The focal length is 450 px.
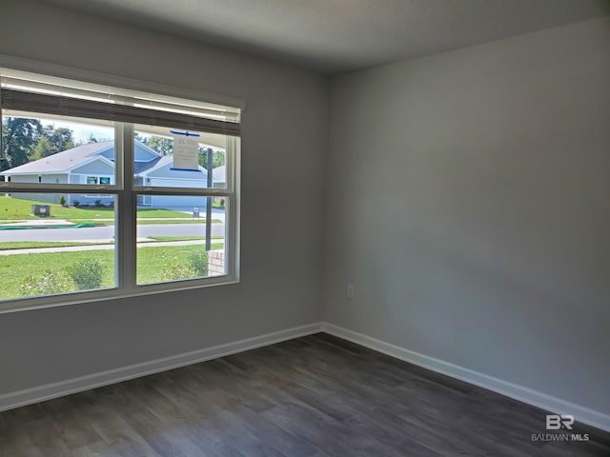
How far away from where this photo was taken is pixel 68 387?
2877 millimetres

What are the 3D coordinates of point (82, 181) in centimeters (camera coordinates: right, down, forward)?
(-147, -31, 295)

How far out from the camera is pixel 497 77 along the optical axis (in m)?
3.05

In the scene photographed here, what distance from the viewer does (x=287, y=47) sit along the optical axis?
11.0 ft

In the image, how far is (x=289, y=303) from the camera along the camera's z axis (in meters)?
4.09

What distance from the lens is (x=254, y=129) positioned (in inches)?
145

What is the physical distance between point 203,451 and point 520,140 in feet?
8.82

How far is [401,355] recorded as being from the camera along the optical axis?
12.1 feet

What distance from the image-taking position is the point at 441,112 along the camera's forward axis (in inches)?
133

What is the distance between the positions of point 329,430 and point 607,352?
5.57 ft

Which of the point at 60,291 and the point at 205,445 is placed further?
the point at 60,291

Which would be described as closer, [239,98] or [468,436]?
[468,436]

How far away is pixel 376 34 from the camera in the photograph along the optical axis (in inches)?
118

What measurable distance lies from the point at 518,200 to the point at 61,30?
3103 mm

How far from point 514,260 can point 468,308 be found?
0.49 meters

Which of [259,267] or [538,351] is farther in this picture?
[259,267]

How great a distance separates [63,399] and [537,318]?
10.1 feet

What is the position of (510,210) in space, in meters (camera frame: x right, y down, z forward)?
(1.39, -0.12, 3.02)

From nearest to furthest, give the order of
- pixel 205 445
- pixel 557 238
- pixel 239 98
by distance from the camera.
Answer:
pixel 205 445 → pixel 557 238 → pixel 239 98

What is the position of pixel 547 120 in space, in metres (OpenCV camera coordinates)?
(1.53, -0.68, 2.82)

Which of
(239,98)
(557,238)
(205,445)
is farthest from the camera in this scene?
(239,98)

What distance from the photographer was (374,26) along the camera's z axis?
9.36ft

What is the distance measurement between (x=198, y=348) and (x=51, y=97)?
6.66ft
